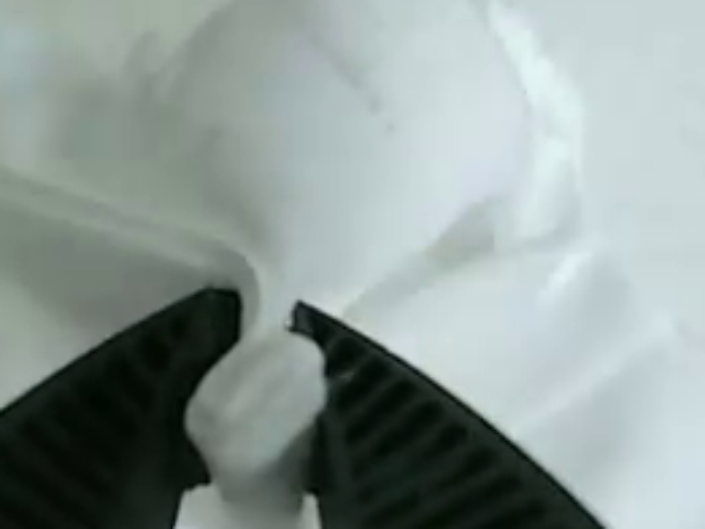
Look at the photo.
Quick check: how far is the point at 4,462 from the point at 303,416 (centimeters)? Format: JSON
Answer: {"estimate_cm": 3.1}
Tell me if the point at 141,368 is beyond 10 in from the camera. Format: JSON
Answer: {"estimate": false}
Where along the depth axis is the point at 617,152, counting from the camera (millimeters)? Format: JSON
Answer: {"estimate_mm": 242}
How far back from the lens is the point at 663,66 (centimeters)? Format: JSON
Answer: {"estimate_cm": 24.3}
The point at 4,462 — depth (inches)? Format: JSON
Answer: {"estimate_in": 4.1}
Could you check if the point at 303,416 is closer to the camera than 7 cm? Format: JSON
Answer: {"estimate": false}
